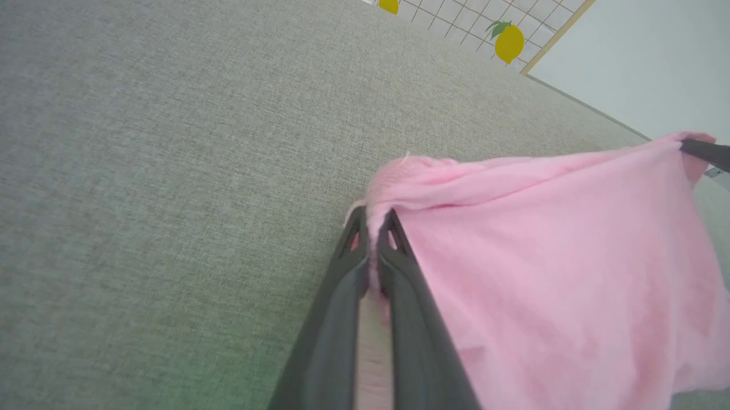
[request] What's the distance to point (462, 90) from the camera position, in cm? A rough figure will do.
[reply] Close to 23 cm.
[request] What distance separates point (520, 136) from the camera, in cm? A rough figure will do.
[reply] About 22 cm from the camera.
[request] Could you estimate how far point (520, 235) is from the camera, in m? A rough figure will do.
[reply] Close to 0.15 m.
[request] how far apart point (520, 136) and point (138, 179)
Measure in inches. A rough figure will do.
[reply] ~10 in
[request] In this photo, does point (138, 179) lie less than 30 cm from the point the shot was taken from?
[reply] yes
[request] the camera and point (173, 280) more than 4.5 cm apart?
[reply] yes
